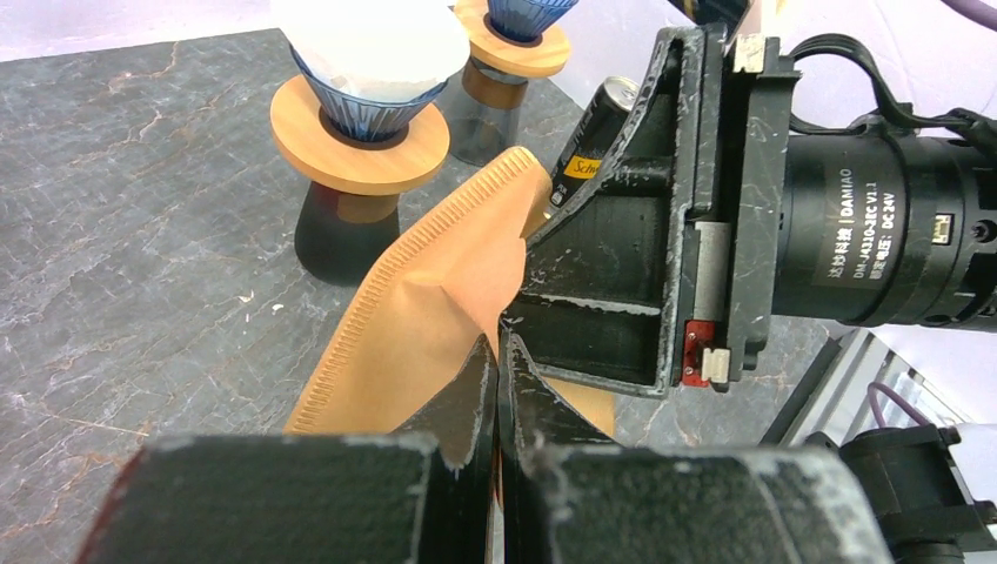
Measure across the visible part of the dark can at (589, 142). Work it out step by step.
Actual size ~ 14.9 cm
Edges: (553, 206), (626, 79)
Size in the image = sqrt((626 - 553)**2 + (206 - 79)**2) = 146 px
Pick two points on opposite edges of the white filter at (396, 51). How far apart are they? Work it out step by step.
Actual size ~ 9.8 cm
Edges: (298, 51), (468, 51)
Size in the image = 468 - 298 = 170 px
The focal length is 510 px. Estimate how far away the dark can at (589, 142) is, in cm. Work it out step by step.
Depth = focal length * actual size / size in the image = 510 * 14.9 / 146 = 52.0 cm
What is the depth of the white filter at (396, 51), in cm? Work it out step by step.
Depth = focal length * actual size / size in the image = 510 * 9.8 / 170 = 29.4 cm
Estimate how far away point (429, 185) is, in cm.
53.8
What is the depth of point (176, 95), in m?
0.500
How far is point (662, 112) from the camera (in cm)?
14.2
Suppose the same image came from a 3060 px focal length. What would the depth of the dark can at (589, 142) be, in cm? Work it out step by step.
Depth = focal length * actual size / size in the image = 3060 * 14.9 / 146 = 312.3 cm
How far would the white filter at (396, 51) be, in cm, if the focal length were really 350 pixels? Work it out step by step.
Depth = focal length * actual size / size in the image = 350 * 9.8 / 170 = 20.2 cm
